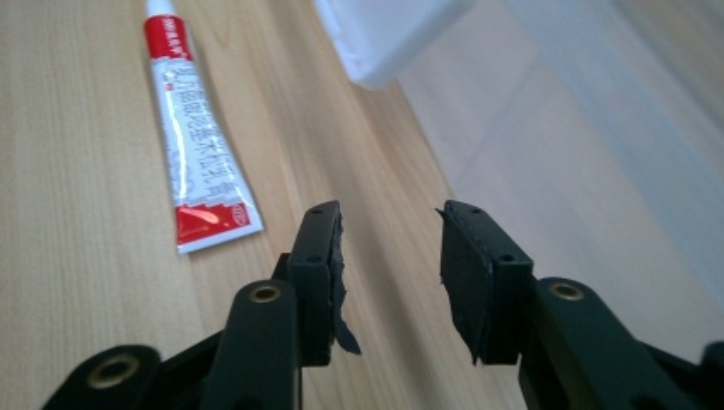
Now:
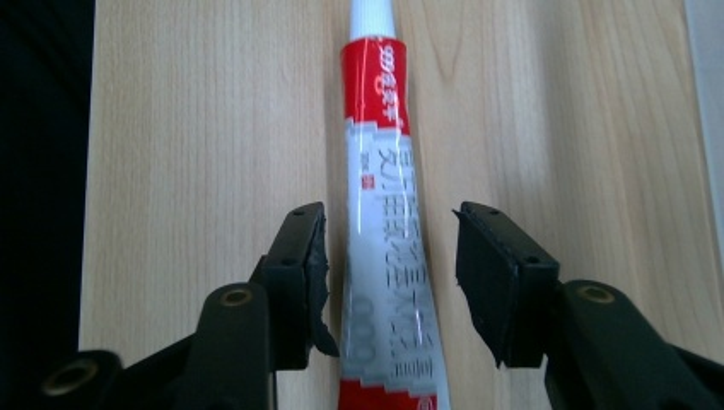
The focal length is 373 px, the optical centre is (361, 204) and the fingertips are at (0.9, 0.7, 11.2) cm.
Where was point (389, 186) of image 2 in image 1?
[182, 86]
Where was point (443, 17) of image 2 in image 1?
[215, 15]
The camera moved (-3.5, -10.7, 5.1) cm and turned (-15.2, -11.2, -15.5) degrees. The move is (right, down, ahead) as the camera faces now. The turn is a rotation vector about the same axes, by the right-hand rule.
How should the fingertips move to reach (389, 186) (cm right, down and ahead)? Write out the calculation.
In image 1: (182, 86)
Lens distortion: small
Corrected for the turn = (182, 86) rotated by (15.2, 11.2, 15.5) degrees = (299, -62)
Disparity in y = -62 - 186 = -248 px
Pixels from centre = -62 - 204 = -266 px
Depth = (focal length * move down - pixels from centre * move ahead) / disparity = (373 * (-10.7) - (-266) * 5.1) / (-248) = (-3991.1 - (-1356.6)) / (-248) = -2634.5 / (-248) = 10.6 cm
Right of the camera = (x - centre x) * depth / focal length = (389 - 361) * 10.6 / 373 = 0.8 cm
Down from the camera = (y - centre y) * depth / focal length = (186 - 204) * 10.6 / 373 = -0.5 cm
From the fingertips = (right, down, depth) - fingertips = (0.8, -0.5, 10.6) - (0.9, 0.7, 11.2) = (-0.1, -1.2, -0.6) cm
Between the fingers? maybe
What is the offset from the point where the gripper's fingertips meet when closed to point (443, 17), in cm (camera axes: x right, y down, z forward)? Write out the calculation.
In image 1: (215, 15)
Lens distortion: small
Corrected for the turn = (215, 15) rotated by (15.2, 11.2, 15.5) degrees = (350, -148)
Disparity in y = -148 - 17 = -165 px
Pixels from centre = -148 - 204 = -352 px
Depth = (focal length * move down - pixels from centre * move ahead) / disparity = (373 * (-10.7) - (-352) * 5.1) / (-165) = (-3991.1 - (-1795.2)) / (-165) = -2195.9 / (-165) = 13.3 cm
Right of the camera = (x - centre x) * depth / focal length = (443 - 361) * 13.3 / 373 = 2.9 cm
Down from the camera = (y - centre y) * depth / focal length = (17 - 204) * 13.3 / 373 = -6.7 cm
From the fingertips = (right, down, depth) - fingertips = (2.9, -6.7, 13.3) - (0.9, 0.7, 11.2) = (2.0, -7.4, 2.1) cm
Between the fingers? no
